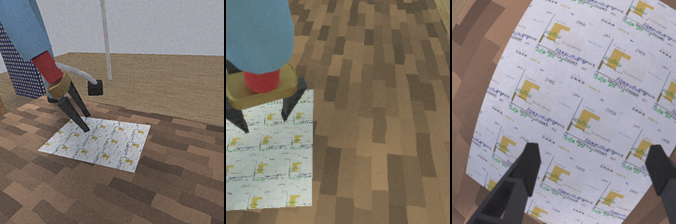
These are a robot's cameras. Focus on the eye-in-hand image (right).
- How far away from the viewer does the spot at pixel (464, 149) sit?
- 18.9 cm.
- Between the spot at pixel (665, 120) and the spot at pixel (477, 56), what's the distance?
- 22.0 cm.
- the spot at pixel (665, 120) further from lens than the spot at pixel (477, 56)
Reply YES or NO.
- NO.
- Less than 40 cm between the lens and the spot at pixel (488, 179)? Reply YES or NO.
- YES.
